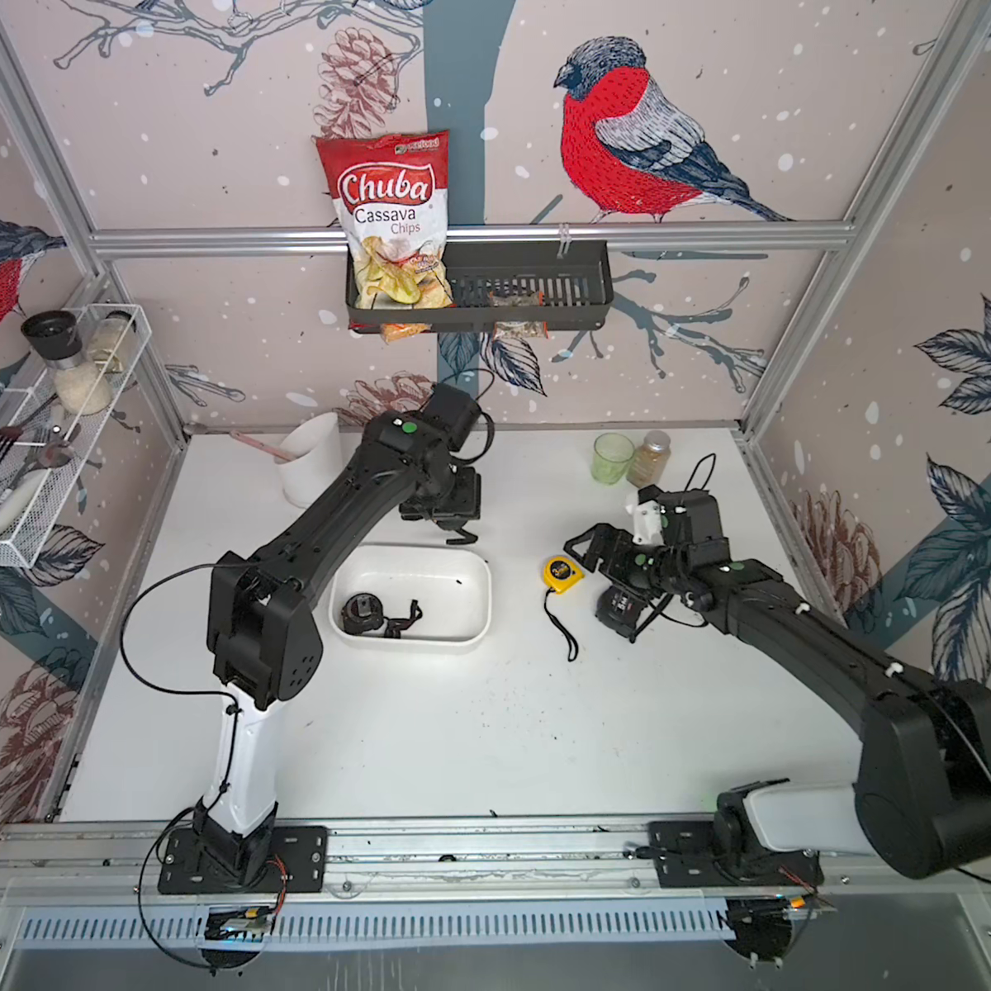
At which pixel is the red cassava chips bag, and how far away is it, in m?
(392, 186), 0.829 m
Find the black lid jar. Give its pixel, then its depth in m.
(81, 389), 0.792 m
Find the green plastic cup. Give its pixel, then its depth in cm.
(613, 452), 115.0 cm
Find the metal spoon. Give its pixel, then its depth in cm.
(52, 453), 71.9 cm
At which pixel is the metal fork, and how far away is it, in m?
(7, 437), 0.720 m
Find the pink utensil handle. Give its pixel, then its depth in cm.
(286, 455), 107.6 cm
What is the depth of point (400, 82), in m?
0.823
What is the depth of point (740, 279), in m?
1.065
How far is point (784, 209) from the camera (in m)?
0.950
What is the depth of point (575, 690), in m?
0.893
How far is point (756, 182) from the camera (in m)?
0.919
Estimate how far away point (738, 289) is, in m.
1.078
